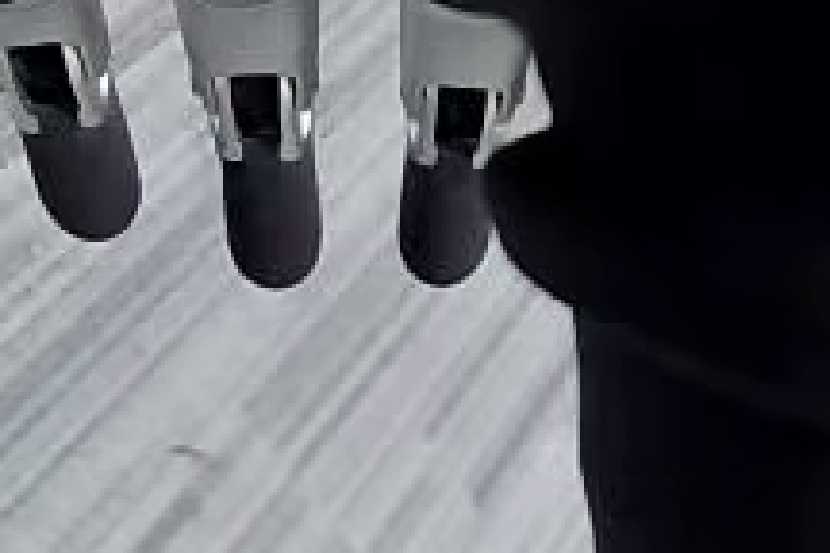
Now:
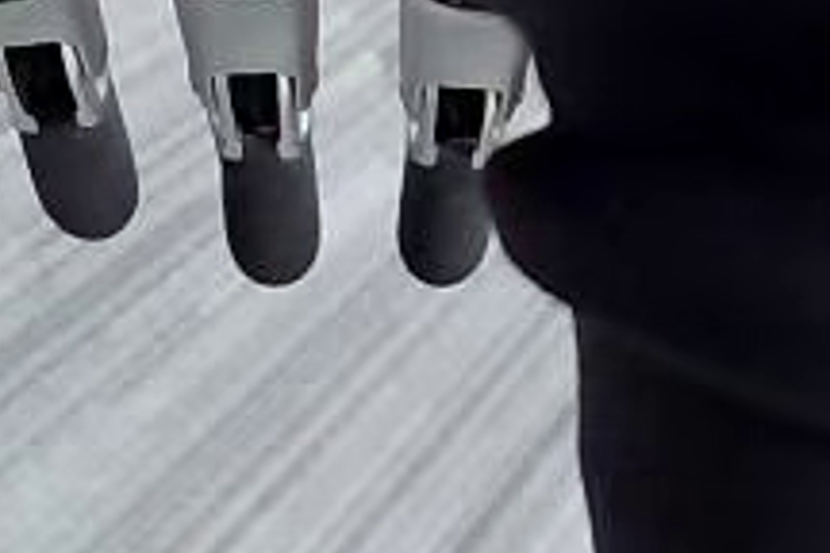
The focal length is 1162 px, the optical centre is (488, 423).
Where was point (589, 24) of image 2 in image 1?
on the gripper
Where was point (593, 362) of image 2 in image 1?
on the gripper
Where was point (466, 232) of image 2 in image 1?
on the gripper
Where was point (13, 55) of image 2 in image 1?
on the gripper
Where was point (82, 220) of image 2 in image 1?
on the gripper
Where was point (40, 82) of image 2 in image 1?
on the gripper
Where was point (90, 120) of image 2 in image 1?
on the gripper
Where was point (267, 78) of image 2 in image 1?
on the gripper
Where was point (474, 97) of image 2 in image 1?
on the gripper
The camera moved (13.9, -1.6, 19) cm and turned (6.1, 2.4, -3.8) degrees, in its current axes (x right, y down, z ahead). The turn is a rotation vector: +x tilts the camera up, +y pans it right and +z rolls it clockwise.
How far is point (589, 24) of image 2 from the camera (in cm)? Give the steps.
Match in image 1: it moves with the camera, so can't triangulate
Depth ~ 5.5 cm
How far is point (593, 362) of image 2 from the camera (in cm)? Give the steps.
Match in image 1: it moves with the camera, so can't triangulate
Depth ~ 6.7 cm
